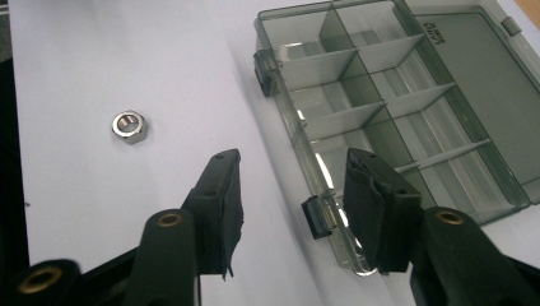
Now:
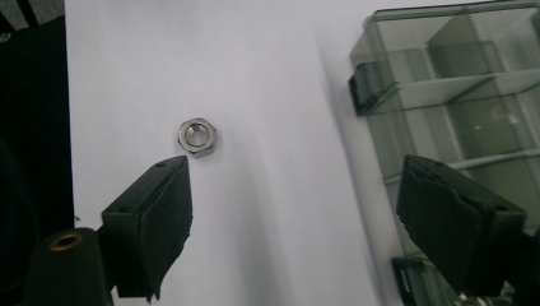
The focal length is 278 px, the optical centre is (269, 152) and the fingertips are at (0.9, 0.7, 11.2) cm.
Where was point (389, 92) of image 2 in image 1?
[276, 70]
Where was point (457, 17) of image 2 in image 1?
[329, 12]
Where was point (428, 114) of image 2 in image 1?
[326, 90]
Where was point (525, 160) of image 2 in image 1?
[392, 121]
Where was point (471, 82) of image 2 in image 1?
[343, 57]
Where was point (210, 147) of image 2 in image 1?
[140, 132]
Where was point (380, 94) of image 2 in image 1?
[270, 73]
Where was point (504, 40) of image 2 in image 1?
[382, 28]
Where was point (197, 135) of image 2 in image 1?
[130, 125]
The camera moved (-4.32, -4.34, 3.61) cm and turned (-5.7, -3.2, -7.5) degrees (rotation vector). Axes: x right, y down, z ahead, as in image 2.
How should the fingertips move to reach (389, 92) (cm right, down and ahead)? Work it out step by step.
In image 1: (276, 70)
Lens distortion: small
Without the rotation = (276, 70) rotated by (5.7, 3.2, 7.5) degrees = (305, 41)
Parallax in x = 305 - 389 = -84 px
Pixels from centre = 305 - 269 = 36 px
Depth = (focal length × move right - pixels from centre × move ahead) / parallax = (278 × (-4.32) - 36 × 3.61) / (-84) = (-1200.96 - 129.96) / (-84) = -1330.92 / (-84) = 15.8 cm
Right of the camera = (x - centre x) × depth / focal length = (389 - 269) × 15.8 / 278 = 6.8 cm
Down from the camera = (y - centre y) × depth / focal length = (92 - 152) × 15.8 / 278 = -3.4 cm
Offset = (right, down, depth) - fingertips = (6.8, -3.4, 15.8) - (0.9, 0.7, 11.2) = (5.9, -4.1, 4.6) cm
Between the fingers? no
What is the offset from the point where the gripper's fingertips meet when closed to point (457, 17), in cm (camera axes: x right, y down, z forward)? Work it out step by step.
In image 1: (329, 12)
Lens distortion: small
Without the rotation = (329, 12) rotated by (5.7, 3.2, 7.5) degrees = (370, -16)
Parallax in x = 370 - 457 = -87 px
Pixels from centre = 370 - 269 = 101 px
Depth = (focal length × move right - pixels from centre × move ahead) / parallax = (278 × (-4.32) - 101 × 3.61) / (-87) = (-1200.96 - 364.61) / (-87) = -1565.57 / (-87) = 18.0 cm
Right of the camera ≈ 12.4 cm
Down from the camera ≈ -8.8 cm
Offset = (right, down, depth) - fingertips = (12.4, -8.8, 18.0) - (0.9, 0.7, 11.2) = (11.5, -9.5, 6.8) cm
Between the fingers? no
